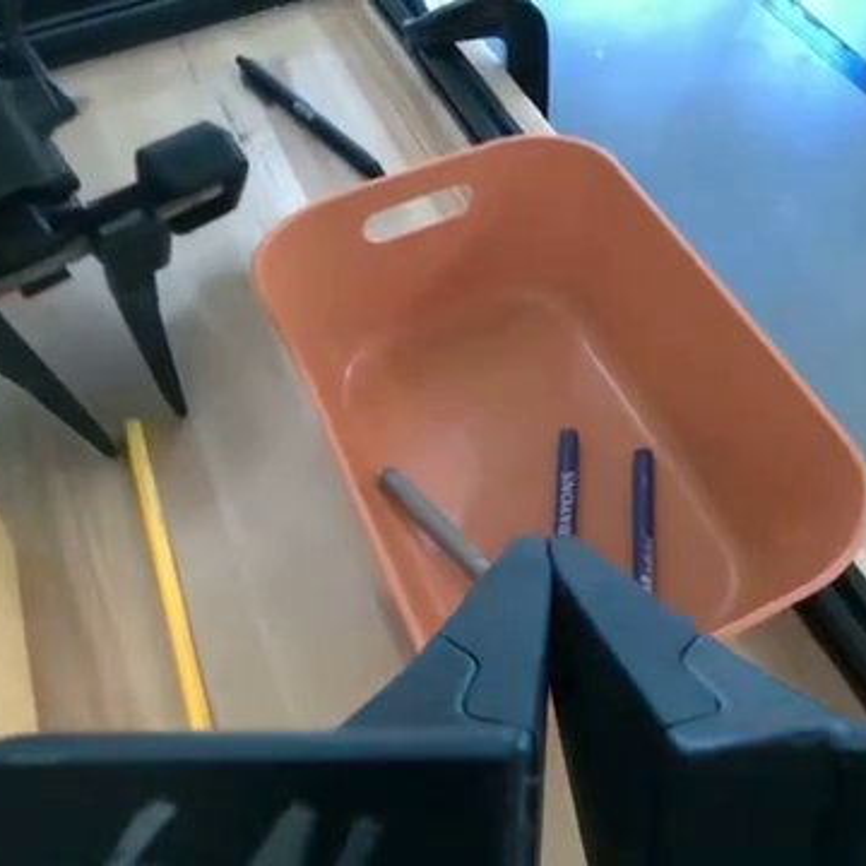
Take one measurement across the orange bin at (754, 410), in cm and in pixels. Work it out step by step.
Physical size ~ 16.6 cm
Edge pixels: (354, 494), (752, 319)
Size in pixels = sqrt((752 - 354)**2 + (494 - 319)**2) = 435 px
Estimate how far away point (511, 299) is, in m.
0.36
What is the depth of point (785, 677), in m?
0.28
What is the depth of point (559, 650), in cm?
8.9
